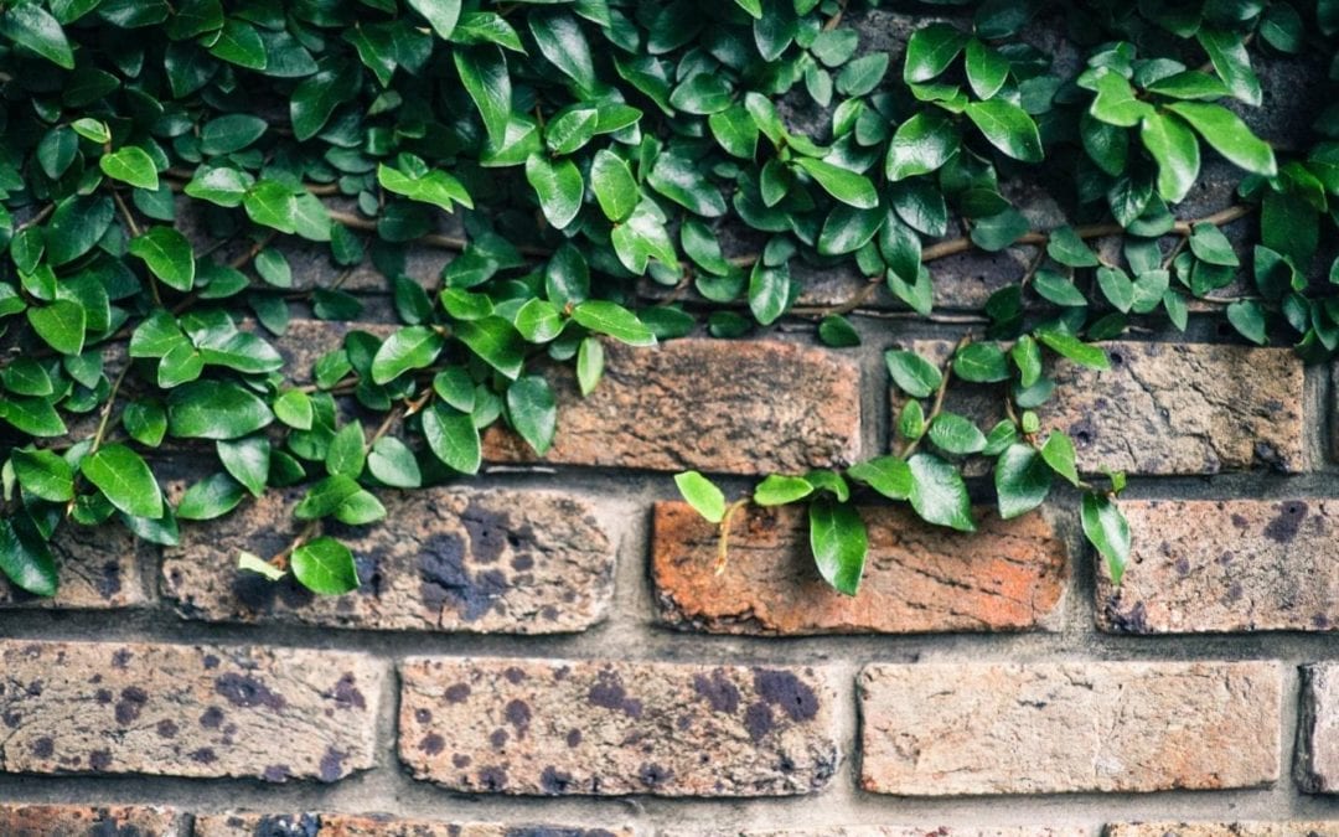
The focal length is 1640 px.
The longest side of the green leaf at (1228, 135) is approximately 2.3 inches.
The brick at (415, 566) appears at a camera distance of 32.1 inches.
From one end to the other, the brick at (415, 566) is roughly 8.8 inches.
